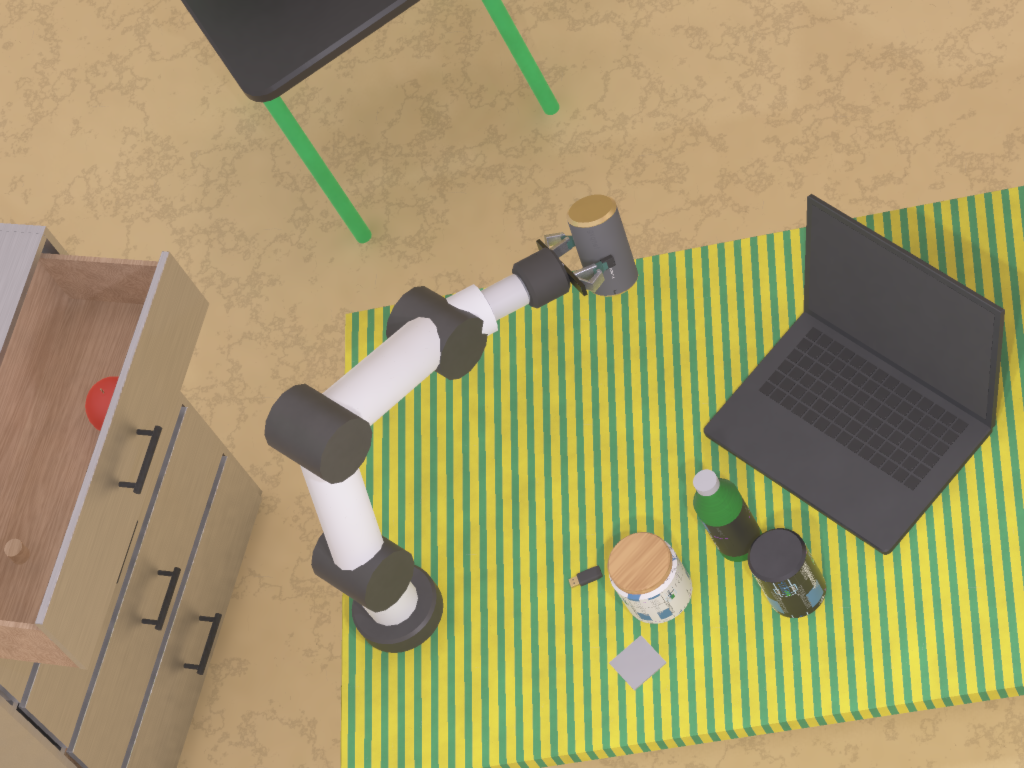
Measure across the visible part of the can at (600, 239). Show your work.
Real span ≈ 13.4 cm
Edges: (586, 196), (618, 294)
Span in the image = √((618 - 586)² + (294 - 196)²) = 103 px
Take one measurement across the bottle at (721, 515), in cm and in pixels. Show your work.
Real span ≈ 5.7 cm
Edges: (704, 526), (744, 503)
Span in the image = √((744 - 704)² + (526 - 503)²) = 46 px
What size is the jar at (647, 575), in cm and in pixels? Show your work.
Real span ≈ 12.0 cm
Edges: (623, 538), (675, 616)
Span in the image = √((675 - 623)² + (616 - 538)²) = 94 px
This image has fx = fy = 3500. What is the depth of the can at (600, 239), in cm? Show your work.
Depth = focal length · real span / span in the image = 3500 · 13.4 / 103 = 455.3 cm
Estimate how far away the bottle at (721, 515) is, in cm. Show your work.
Depth = focal length · real span / span in the image = 3500 · 5.7 / 46 = 433.7 cm
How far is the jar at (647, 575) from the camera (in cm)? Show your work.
Depth = focal length · real span / span in the image = 3500 · 12.0 / 94 = 446.8 cm
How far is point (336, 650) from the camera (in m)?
5.469
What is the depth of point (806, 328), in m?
4.530
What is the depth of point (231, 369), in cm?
580.0
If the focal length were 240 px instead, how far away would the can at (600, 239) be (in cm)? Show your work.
Depth = focal length · real span / span in the image = 240 · 13.4 / 103 = 31.2 cm
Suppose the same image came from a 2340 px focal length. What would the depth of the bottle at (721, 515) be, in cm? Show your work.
Depth = focal length · real span / span in the image = 2340 · 5.7 / 46 = 290.0 cm
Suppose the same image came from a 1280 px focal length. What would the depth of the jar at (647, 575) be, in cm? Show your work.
Depth = focal length · real span / span in the image = 1280 · 12.0 / 94 = 163.4 cm
